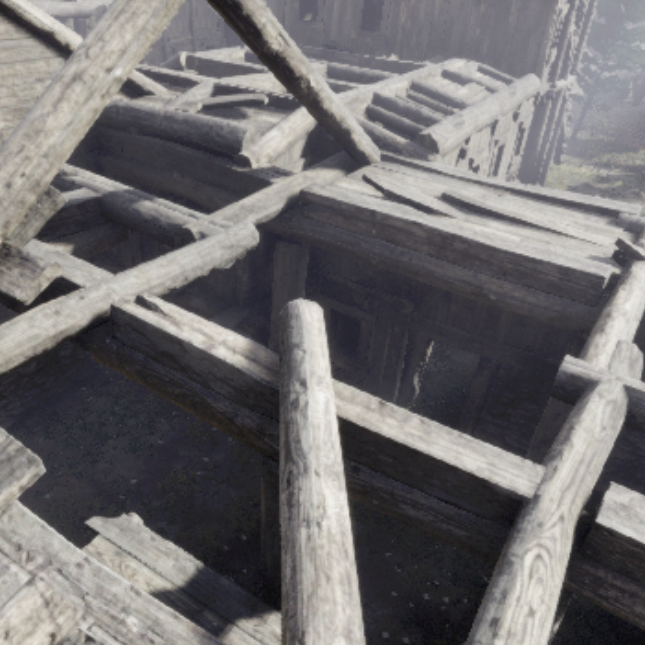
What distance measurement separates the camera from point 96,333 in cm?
606

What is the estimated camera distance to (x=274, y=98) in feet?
37.6

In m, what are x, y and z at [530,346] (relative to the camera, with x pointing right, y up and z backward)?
(3.79, -0.51, -11.03)

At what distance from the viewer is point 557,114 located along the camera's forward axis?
23808 millimetres

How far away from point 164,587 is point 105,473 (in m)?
5.10

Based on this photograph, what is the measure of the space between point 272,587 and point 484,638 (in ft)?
11.9

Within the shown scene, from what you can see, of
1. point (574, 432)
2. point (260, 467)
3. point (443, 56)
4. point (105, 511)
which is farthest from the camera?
point (443, 56)

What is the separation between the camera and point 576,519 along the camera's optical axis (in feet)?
13.6

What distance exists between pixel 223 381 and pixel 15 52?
24.0 ft

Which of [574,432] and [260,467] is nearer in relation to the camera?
[574,432]

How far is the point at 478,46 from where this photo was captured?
19.8 meters

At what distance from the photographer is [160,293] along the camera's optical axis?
260 inches

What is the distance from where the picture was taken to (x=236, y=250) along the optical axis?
751cm

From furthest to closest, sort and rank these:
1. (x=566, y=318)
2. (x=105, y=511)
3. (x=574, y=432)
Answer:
(x=105, y=511), (x=566, y=318), (x=574, y=432)

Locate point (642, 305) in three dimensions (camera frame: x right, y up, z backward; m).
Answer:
(3.59, 0.14, -6.88)

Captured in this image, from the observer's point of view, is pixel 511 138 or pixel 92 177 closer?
pixel 92 177

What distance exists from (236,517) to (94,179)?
600 cm

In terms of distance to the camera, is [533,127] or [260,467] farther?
[533,127]

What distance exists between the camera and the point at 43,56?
9.84 m

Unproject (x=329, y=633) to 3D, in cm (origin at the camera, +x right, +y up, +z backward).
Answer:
(3, -151, -271)

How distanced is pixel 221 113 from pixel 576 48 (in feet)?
62.0

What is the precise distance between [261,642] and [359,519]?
188 inches

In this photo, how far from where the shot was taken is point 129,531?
7007 millimetres
